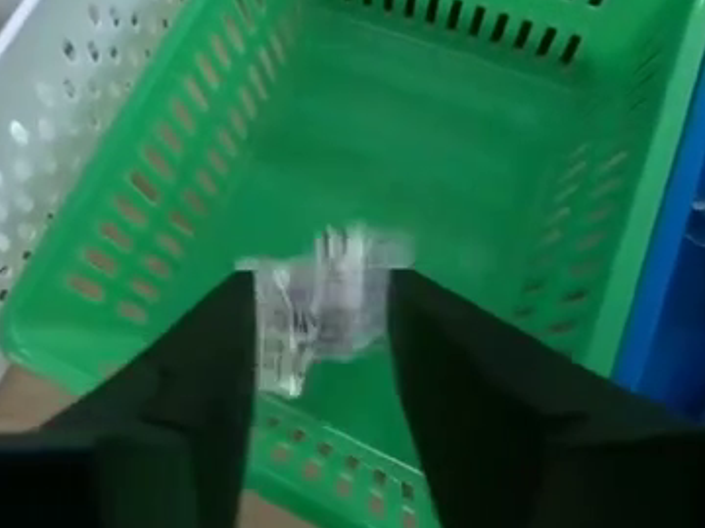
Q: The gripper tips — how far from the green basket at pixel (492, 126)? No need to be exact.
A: I'd put it at 4 in.
